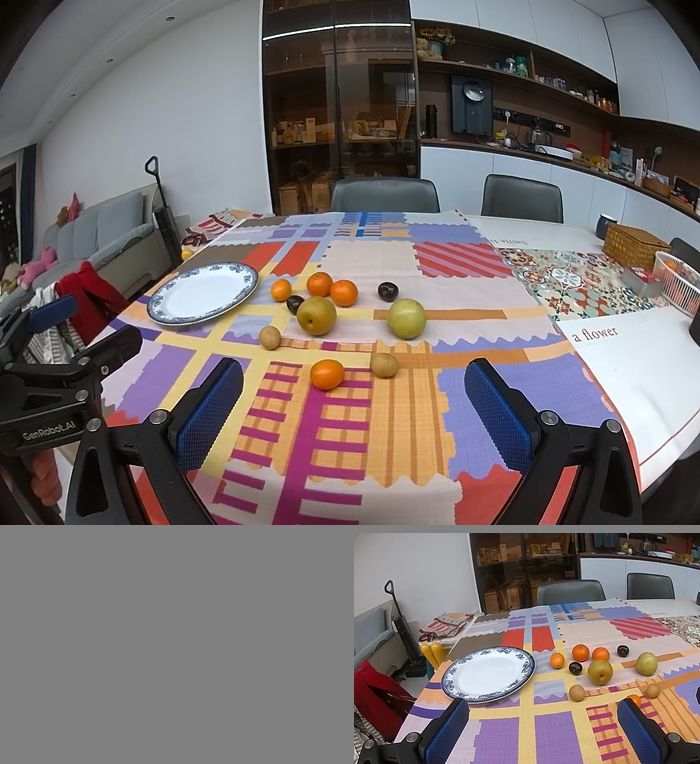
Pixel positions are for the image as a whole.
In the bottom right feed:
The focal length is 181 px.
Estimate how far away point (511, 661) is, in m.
0.429
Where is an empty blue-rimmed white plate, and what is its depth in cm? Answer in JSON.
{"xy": [489, 673], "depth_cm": 39.3}
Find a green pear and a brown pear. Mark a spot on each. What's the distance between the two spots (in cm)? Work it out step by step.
Green pear: at (646, 663), depth ≈ 31.9 cm
Brown pear: at (600, 672), depth ≈ 31.0 cm
Difference across the image ≈ 10.6 cm
Depth difference = 31.9 - 31.0 = 0.9 cm
Distance = sqrt(difference across the image^2 + depth difference^2) = sqrt(10.6^2 + 0.9^2) = 10.6 cm
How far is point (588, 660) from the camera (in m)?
0.409
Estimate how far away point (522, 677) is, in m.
0.357
